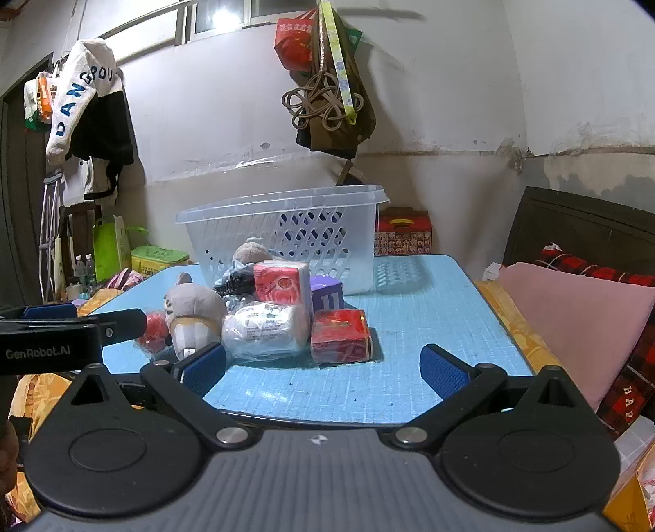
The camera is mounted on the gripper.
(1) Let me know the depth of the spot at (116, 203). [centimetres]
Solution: Approximately 121.8cm.
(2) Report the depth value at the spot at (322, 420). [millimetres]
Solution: Approximately 181mm.
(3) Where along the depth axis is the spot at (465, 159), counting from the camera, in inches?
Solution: Approximately 43.6in.
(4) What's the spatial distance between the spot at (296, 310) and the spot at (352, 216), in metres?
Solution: Approximately 0.137m.
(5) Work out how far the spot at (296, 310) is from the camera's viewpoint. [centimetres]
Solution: Approximately 24.1cm.
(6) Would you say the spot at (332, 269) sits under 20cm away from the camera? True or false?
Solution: False.
